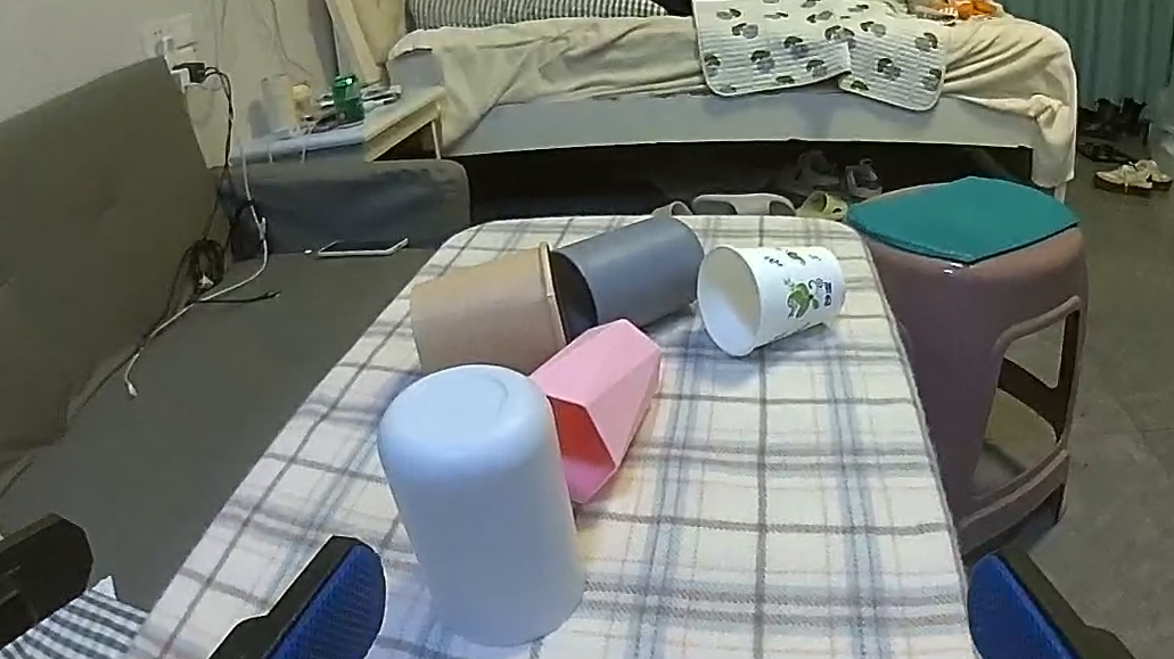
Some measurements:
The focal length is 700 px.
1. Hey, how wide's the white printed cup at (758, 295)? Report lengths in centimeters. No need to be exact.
6 cm
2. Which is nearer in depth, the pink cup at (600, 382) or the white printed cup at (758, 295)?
the pink cup
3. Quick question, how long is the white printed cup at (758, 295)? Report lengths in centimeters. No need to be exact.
10 cm
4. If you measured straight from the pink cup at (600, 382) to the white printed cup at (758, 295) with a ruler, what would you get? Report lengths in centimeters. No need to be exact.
13 cm
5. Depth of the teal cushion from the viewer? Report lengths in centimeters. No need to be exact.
77 cm
